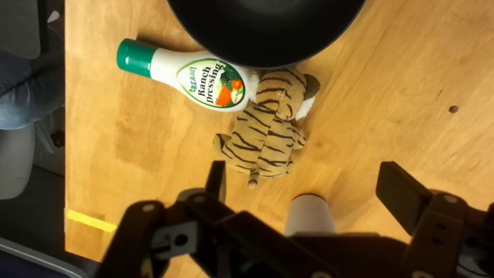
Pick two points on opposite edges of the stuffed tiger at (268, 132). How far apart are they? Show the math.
Actual size ~ 12.3 cm
Endpoints: (238, 170), (314, 77)
Size in pixels = sqrt((314 - 238)**2 + (170 - 77)**2) = 120 px
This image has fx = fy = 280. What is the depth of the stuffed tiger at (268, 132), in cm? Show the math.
Depth = focal length * actual size / size in pixels = 280 * 12.3 / 120 = 28.7 cm
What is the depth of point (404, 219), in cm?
13.4
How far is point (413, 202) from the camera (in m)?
0.128
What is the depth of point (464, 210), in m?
0.109
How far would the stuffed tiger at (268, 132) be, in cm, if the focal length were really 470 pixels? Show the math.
Depth = focal length * actual size / size in pixels = 470 * 12.3 / 120 = 48.2 cm
